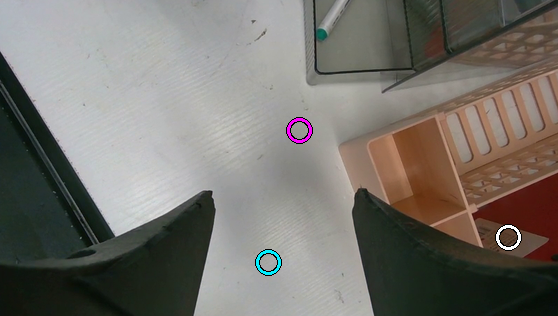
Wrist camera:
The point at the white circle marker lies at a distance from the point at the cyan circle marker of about 22.9 cm.
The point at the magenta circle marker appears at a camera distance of 32.0 cm.
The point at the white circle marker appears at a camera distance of 26.4 cm.
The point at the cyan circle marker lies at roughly 31.8 cm from the camera.
